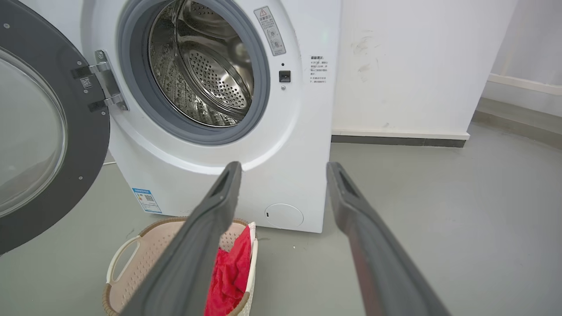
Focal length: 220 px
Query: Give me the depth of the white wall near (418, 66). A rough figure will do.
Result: 87 cm
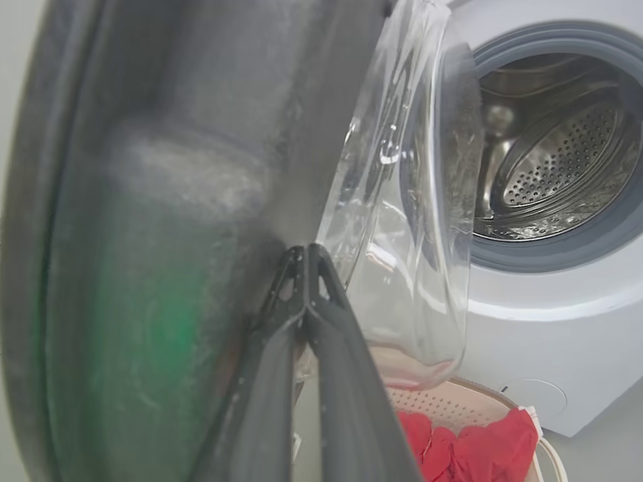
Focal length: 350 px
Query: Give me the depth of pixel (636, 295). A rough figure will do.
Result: 49 cm
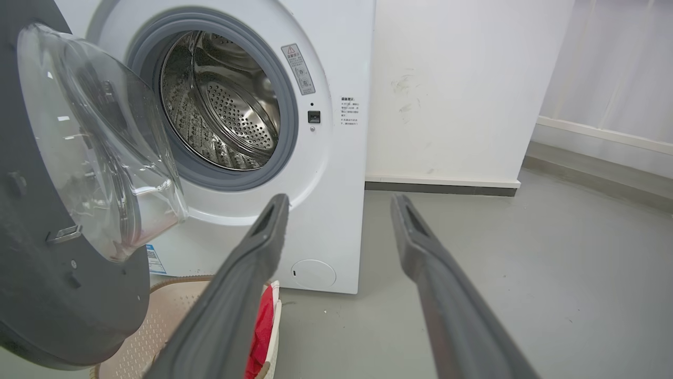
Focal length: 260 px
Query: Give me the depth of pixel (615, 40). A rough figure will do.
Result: 114 cm
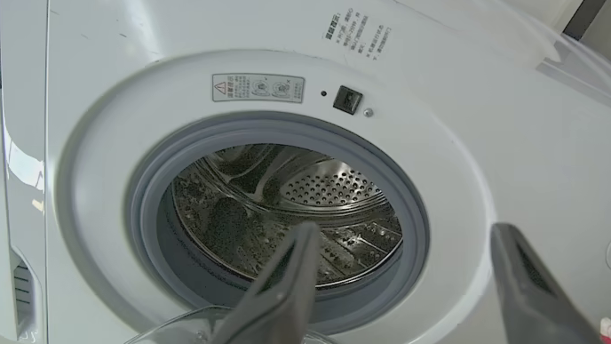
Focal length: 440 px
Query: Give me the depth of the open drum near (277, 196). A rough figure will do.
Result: 95 cm
